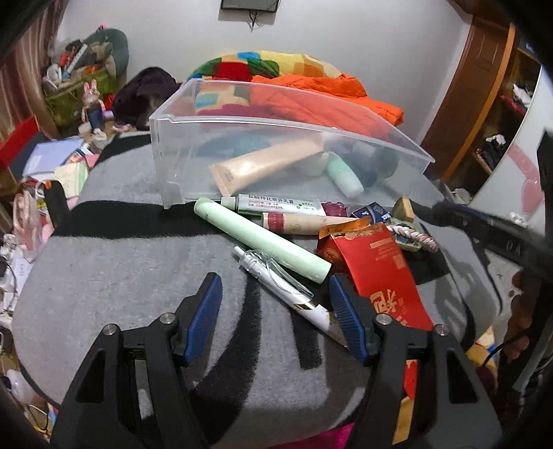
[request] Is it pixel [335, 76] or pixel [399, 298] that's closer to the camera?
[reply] pixel [399, 298]
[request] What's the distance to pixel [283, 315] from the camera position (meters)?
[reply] 0.116 meters
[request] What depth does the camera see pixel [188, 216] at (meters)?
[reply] 0.156 meters
